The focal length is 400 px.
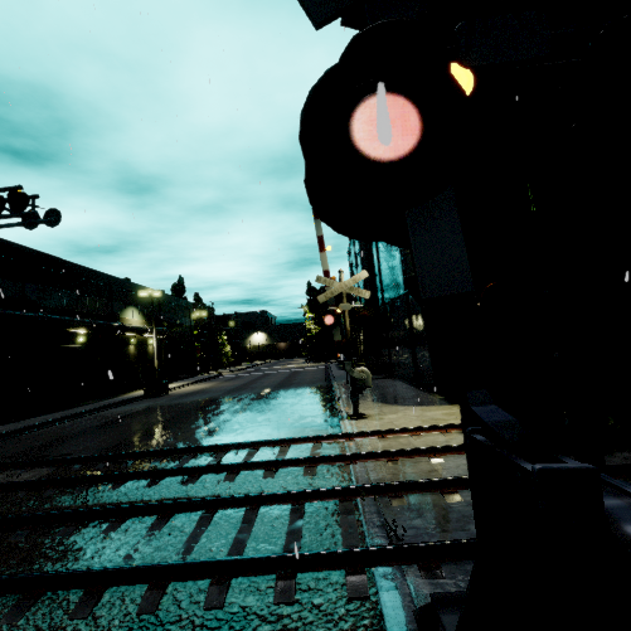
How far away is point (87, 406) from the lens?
89.9 feet

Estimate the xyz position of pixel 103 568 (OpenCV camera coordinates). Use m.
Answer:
(-2.54, 3.03, 4.74)

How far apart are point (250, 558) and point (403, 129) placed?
4837 mm

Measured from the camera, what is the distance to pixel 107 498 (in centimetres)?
838

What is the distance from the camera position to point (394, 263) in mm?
24368

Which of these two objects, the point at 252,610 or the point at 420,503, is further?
the point at 420,503

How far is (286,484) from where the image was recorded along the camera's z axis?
8.13 m

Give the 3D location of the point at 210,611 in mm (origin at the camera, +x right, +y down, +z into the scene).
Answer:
(-1110, 3126, 4253)

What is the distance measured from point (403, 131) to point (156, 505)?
282 inches

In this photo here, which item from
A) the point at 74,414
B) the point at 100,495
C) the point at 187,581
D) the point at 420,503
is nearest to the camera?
the point at 187,581

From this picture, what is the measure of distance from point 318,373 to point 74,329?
941 inches

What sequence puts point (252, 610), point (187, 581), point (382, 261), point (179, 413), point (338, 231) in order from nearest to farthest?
point (338, 231) < point (252, 610) < point (187, 581) < point (179, 413) < point (382, 261)

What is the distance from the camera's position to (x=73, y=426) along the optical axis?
2003cm

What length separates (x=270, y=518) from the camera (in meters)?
6.40

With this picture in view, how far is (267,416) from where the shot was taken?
58.4 ft

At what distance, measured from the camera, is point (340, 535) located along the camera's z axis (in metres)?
5.64

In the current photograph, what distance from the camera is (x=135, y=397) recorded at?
3101 centimetres

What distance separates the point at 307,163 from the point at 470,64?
2.96 ft

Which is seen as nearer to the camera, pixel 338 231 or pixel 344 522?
pixel 338 231

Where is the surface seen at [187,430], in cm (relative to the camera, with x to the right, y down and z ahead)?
(-520, 461, 1611)

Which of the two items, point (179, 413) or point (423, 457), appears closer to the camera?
point (423, 457)

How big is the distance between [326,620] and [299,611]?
30 cm

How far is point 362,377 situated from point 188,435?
6.93 meters
